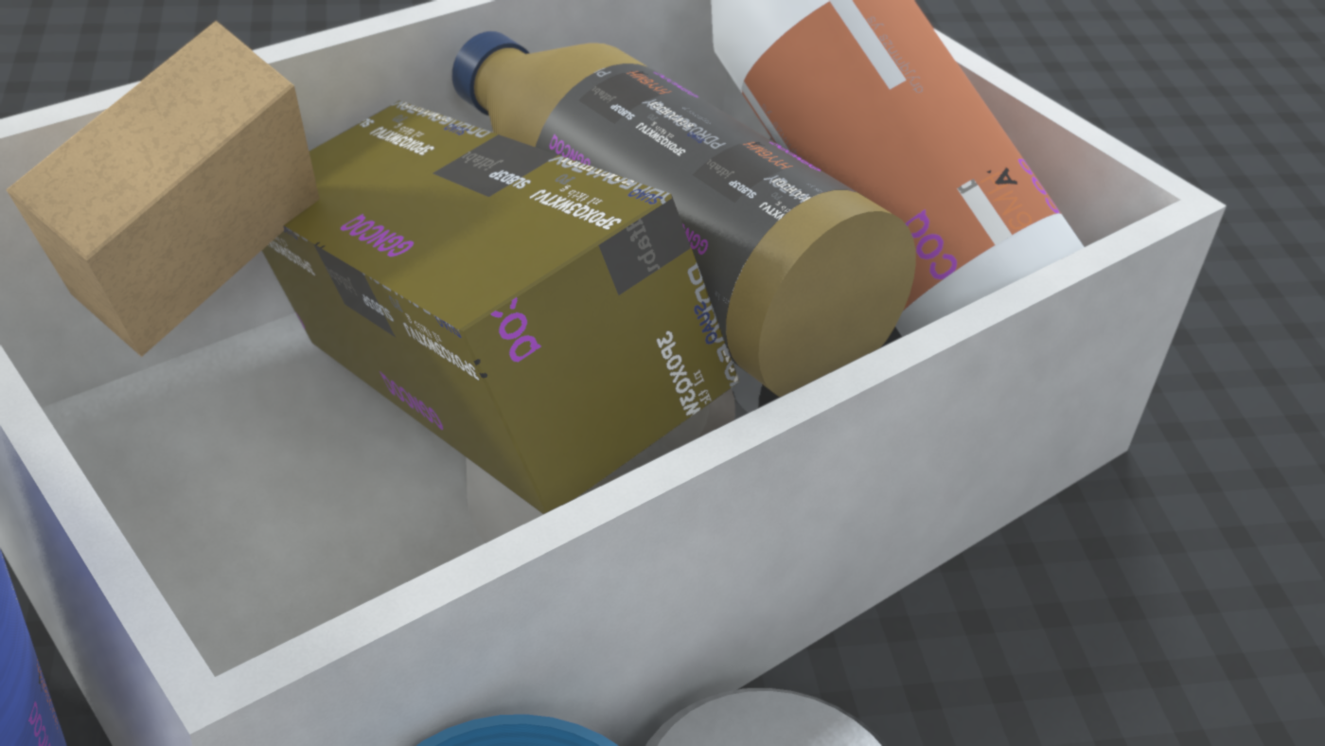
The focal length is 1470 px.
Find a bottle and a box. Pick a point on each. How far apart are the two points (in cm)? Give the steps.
Bottle: pixel (733, 192), depth ~ 44.7 cm
Box: pixel (172, 187), depth ~ 42.9 cm
Difference across the image ~ 16.5 cm
Depth difference = 44.7 - 42.9 = 1.8 cm
Straight-line distance = sqrt(difference across the image**2 + depth difference**2) = sqrt(16.5**2 + 1.8**2) = 16.6 cm
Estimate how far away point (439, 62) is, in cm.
58.1
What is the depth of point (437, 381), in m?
0.449
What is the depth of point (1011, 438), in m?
0.511
